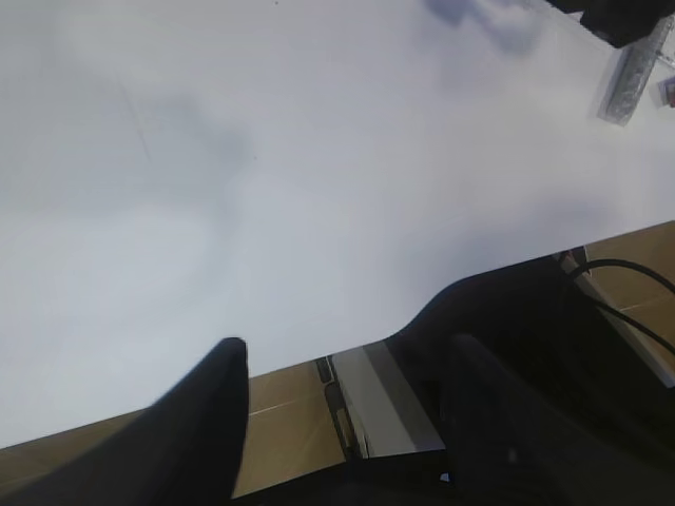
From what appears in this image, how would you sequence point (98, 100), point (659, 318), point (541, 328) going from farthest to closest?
point (659, 318), point (541, 328), point (98, 100)

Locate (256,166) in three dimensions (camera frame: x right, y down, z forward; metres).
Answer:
(-0.047, -0.040, 0.300)

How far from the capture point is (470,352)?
0.106 meters

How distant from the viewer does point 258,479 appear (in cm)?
125.3

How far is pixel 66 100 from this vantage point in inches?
11.20

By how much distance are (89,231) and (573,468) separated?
11.29 inches

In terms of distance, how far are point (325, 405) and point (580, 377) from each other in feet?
2.577

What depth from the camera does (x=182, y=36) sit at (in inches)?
11.23

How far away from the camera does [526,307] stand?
21.17 inches

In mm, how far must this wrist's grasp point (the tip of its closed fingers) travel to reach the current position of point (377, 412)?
717

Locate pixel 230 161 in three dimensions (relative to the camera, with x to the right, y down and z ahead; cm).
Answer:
(-6.2, -4.2, 29.8)

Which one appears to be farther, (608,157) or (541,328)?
(541,328)

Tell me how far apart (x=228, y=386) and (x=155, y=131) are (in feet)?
0.738

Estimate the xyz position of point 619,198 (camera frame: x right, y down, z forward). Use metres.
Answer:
(0.175, -0.023, 0.325)

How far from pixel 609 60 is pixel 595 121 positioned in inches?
1.41

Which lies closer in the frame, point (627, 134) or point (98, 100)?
point (98, 100)

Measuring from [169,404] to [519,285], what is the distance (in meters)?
0.500

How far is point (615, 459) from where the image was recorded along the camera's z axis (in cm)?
7.2

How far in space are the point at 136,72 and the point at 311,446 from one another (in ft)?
3.705

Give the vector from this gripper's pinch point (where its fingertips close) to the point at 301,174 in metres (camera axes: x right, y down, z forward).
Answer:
(-0.024, -0.067, 0.183)

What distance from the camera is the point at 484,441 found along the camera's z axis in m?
0.093

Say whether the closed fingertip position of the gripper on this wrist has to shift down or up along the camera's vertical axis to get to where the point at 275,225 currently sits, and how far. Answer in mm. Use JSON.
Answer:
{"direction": "up", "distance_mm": 38}

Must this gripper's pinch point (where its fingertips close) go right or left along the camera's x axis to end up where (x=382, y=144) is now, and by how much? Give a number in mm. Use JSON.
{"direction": "right", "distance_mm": 24}

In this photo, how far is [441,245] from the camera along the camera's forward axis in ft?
1.044

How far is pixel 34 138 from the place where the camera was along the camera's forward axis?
28.6 centimetres

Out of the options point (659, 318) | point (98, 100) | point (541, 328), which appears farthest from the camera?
point (659, 318)

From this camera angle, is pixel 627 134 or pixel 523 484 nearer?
pixel 523 484
